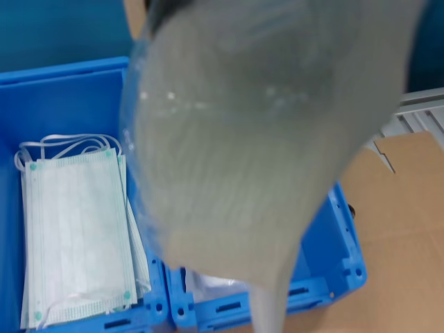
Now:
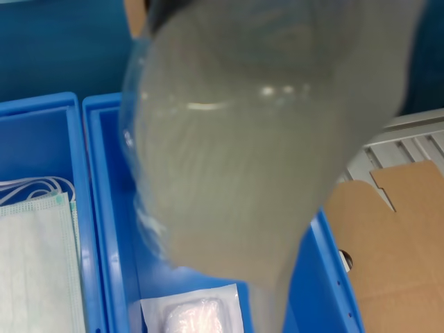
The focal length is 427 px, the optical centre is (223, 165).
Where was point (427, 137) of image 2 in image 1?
[426, 112]
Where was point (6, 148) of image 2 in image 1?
[70, 105]
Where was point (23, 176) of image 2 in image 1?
[80, 132]
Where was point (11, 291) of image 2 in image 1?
[70, 224]
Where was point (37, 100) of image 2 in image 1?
[98, 63]
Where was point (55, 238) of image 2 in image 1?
[105, 185]
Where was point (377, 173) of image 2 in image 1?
[380, 141]
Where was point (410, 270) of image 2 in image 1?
[406, 221]
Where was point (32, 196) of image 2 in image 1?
[85, 151]
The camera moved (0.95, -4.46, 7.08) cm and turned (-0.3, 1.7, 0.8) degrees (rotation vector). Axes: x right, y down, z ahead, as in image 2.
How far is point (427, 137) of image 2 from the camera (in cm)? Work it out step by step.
Same point in image 1: (426, 112)
Lens distortion: small
With the camera's turn undone = (426, 112) rotated by (0.3, -1.7, -0.8) degrees = (410, 108)
Shift in y = 108 − 137 = -29 px
Pixels from centre = 108 − 165 = -57 px
Depth = (focal length × move down − pixels from centre × move ahead) / shift = (427 × (-4.46) − (-57) × 7.08) / (-29) = (-1904.42 − (-403.56)) / (-29) = -1500.86 / (-29) = 51.8 cm
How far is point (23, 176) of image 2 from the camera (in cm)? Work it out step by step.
Same point in image 1: (80, 132)
Lens distortion: small
With the camera's turn undone = (80, 132) rotated by (0.3, -1.7, -0.8) degrees = (65, 132)
Shift in y = 132 − 176 = -44 px
Pixels from centre = 132 − 165 = -33 px
Depth = (focal length × move down − pixels from centre × move ahead) / shift = (427 × (-4.46) − (-33) × 7.08) / (-44) = (-1904.42 − (-233.64)) / (-44) = -1670.78 / (-44) = 38.0 cm
